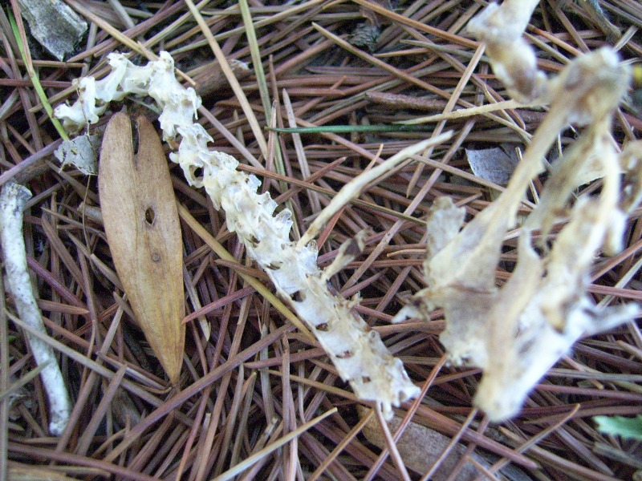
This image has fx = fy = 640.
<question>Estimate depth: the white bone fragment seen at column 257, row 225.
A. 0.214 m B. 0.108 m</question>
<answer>B</answer>
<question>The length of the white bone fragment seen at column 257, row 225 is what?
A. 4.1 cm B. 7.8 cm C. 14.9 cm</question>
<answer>B</answer>
